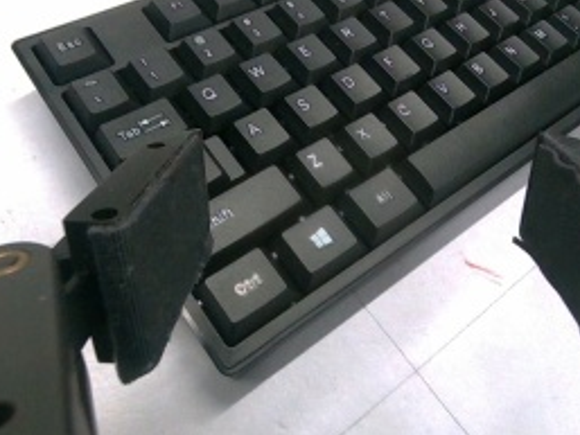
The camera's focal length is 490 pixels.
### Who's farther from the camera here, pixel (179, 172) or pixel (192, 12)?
Pixel (192, 12)

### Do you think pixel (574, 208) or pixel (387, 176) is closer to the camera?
Pixel (574, 208)

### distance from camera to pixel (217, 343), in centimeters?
12.5 centimetres

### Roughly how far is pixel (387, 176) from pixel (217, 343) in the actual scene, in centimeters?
6.9 centimetres

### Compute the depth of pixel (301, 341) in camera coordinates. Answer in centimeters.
14.0 centimetres

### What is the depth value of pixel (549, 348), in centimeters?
14.3 centimetres

